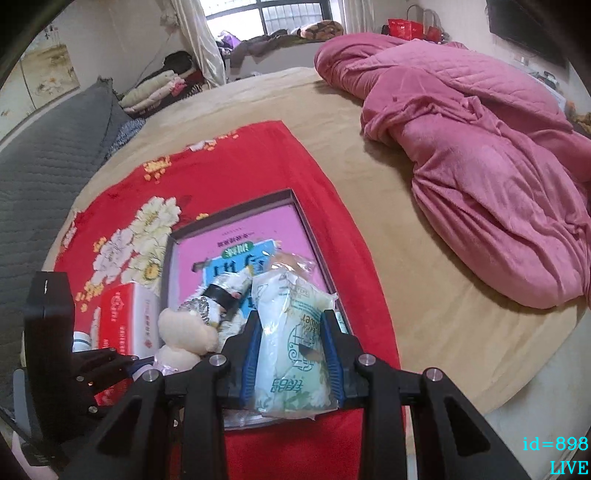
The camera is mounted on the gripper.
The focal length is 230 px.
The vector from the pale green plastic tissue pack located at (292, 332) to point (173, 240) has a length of 32.7 centimeters.
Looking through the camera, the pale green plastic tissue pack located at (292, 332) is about 10.0 centimeters away.
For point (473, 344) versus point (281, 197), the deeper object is point (281, 197).
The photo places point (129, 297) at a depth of 22.2 centimeters.
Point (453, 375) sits 18.7 centimeters from the camera.
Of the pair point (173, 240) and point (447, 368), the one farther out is point (173, 240).
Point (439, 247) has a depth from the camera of 27.9 centimeters.
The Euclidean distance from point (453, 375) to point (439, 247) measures 17.9 centimeters.
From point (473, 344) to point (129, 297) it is 42.8 centimeters.
